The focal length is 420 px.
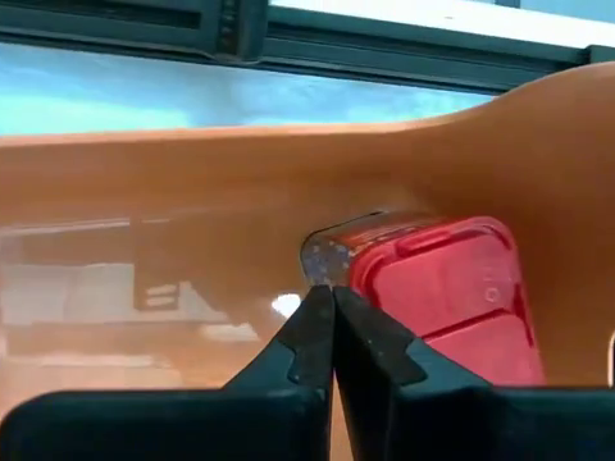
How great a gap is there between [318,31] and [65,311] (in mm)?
155

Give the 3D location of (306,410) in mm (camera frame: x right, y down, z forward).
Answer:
(0, 15, 34)

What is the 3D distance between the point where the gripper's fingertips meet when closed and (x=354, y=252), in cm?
1.6

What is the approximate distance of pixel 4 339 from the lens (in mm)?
161

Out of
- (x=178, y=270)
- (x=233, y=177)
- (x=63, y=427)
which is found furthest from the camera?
(x=178, y=270)

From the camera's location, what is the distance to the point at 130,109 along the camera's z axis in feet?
0.548

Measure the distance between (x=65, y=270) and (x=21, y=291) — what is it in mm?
19

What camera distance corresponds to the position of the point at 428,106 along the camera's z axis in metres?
0.190

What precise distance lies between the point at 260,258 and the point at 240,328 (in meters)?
0.032

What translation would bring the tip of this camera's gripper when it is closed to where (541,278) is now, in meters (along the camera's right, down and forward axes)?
(0.064, -0.004, 0.019)

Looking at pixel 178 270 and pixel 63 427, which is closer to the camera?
pixel 63 427

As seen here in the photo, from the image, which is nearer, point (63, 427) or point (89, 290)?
point (63, 427)

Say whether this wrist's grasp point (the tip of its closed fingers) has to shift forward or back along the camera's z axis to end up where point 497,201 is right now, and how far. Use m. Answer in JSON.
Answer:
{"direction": "forward", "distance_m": 0.021}

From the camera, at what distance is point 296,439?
3.5 centimetres

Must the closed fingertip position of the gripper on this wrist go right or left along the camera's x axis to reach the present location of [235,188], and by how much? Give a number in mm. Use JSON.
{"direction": "left", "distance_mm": 37}

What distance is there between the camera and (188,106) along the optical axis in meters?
0.171

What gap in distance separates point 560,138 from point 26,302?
192 millimetres

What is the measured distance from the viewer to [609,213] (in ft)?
0.354

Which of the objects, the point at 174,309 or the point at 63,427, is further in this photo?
the point at 174,309

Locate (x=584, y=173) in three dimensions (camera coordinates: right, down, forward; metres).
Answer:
(0.070, -0.014, 0.106)

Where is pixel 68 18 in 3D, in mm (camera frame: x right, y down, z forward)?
(-92, -81, 155)

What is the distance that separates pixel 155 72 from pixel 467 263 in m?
0.140

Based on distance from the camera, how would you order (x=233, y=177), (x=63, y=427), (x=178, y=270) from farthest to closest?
(x=178, y=270)
(x=233, y=177)
(x=63, y=427)

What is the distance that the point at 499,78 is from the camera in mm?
192

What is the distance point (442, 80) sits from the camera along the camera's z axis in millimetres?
187

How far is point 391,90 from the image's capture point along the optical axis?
0.186 m

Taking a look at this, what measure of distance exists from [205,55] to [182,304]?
0.334 feet
